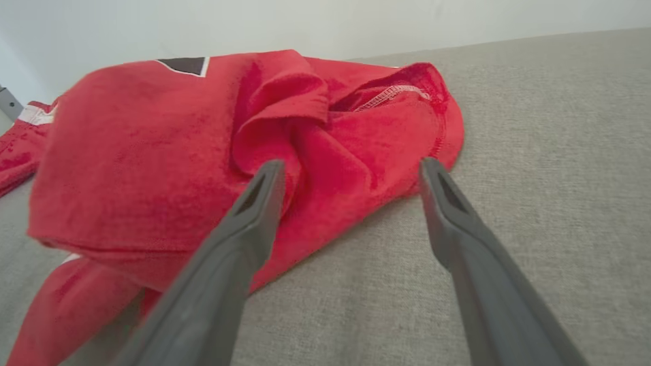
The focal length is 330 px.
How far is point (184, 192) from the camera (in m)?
0.139
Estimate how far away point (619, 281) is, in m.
0.134
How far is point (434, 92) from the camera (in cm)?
23.7
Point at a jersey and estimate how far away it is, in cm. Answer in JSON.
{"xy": [213, 162], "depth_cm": 15.2}
